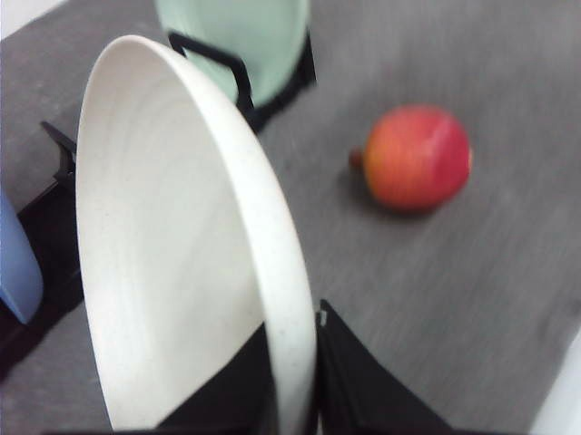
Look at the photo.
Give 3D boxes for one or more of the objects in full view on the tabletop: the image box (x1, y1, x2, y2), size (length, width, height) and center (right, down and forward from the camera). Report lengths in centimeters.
1. red pomegranate: [350, 105, 471, 211], [8.5, 6.1, 7.0], [9.1, -3.6, 31.7] cm

